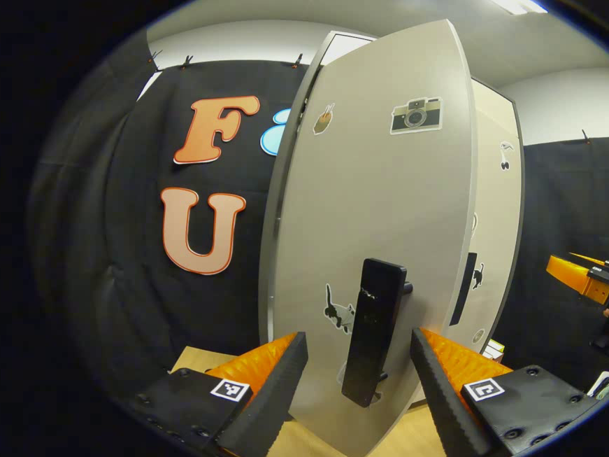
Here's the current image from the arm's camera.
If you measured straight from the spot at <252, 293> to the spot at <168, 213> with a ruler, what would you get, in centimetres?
Close to 43.2 cm.
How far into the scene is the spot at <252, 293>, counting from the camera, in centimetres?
I'd say 74.4 cm.
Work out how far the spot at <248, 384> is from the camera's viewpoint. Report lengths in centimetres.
8.1 cm, roughly.
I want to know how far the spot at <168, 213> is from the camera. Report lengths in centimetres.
68.1 cm.
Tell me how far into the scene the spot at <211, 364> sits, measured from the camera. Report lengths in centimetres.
I'd say 59.0 cm.
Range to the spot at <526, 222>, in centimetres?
Roughly 57.1 cm.
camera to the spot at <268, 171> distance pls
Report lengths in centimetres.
That's 71.5 cm.
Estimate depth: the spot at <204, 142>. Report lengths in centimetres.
It's 68.0 cm away.
